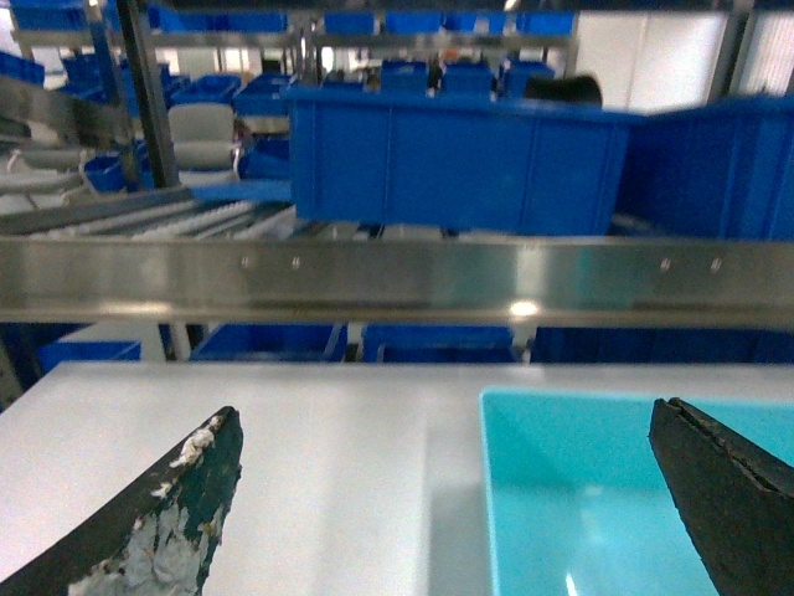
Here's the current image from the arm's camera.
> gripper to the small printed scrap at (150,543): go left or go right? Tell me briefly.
Left!
